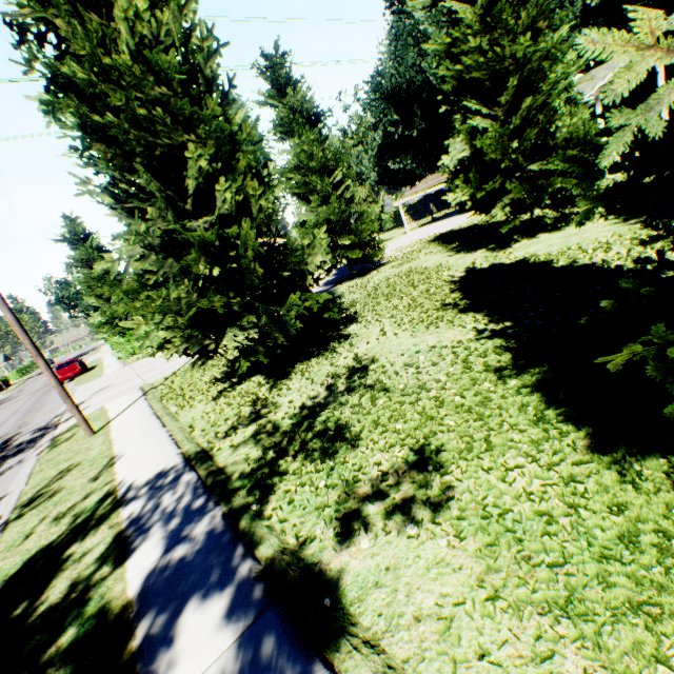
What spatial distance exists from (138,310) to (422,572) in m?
6.90

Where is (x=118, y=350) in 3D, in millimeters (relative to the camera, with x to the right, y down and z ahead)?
(-17558, 1058, 27078)

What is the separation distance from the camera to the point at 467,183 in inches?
498

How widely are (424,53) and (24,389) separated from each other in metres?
59.1

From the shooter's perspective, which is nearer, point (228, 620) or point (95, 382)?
point (228, 620)

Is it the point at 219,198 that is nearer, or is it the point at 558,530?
the point at 558,530

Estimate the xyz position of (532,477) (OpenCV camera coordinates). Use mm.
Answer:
(1849, 1331, 3189)

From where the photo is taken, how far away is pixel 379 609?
2643 millimetres

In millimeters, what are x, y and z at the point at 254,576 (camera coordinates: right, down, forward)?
(-795, 2305, 3242)

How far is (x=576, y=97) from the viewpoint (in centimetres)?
1762

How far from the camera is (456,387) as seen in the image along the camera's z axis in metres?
5.02

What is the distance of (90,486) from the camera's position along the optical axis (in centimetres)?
662

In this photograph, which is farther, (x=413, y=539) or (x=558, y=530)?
(x=413, y=539)

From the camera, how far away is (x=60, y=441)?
34.7 feet

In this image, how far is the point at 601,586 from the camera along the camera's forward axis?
7.29ft

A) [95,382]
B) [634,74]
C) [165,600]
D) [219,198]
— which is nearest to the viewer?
[634,74]

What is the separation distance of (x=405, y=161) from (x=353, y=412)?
1876 inches

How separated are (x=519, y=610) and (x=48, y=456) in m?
12.0

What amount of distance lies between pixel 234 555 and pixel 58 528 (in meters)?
4.08

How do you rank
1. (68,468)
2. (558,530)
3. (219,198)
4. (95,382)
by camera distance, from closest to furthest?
1. (558,530)
2. (219,198)
3. (68,468)
4. (95,382)

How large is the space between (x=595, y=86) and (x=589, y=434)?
892 inches

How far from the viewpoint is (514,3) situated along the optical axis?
10172mm

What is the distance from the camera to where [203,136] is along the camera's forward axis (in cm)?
686
